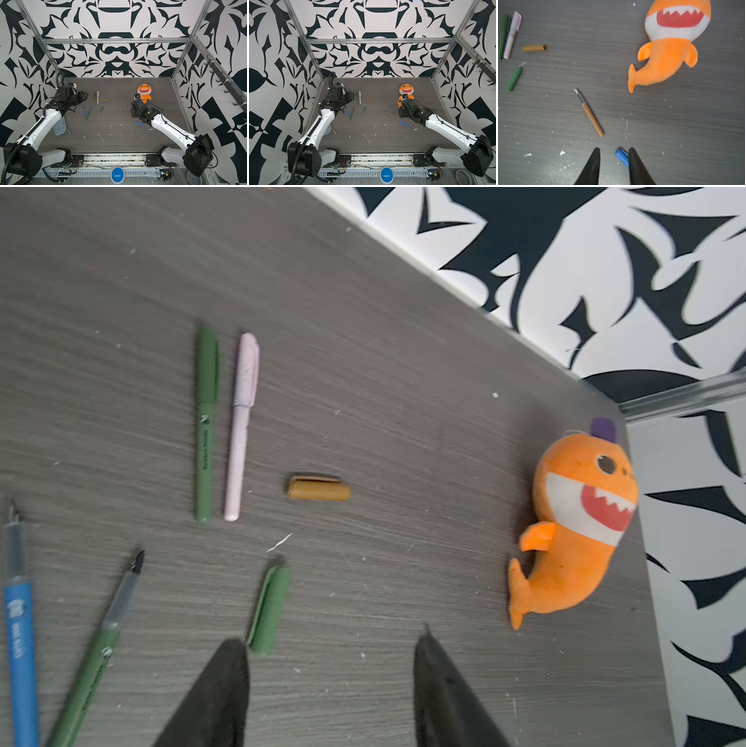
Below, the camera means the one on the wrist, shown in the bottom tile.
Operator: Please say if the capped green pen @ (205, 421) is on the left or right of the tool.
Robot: left
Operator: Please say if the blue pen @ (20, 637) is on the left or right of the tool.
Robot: left
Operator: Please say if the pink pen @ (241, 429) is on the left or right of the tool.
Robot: left
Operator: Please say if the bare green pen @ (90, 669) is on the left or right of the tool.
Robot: left
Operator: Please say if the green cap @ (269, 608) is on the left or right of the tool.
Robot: left
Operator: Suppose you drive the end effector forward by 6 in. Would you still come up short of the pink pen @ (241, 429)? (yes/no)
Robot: yes
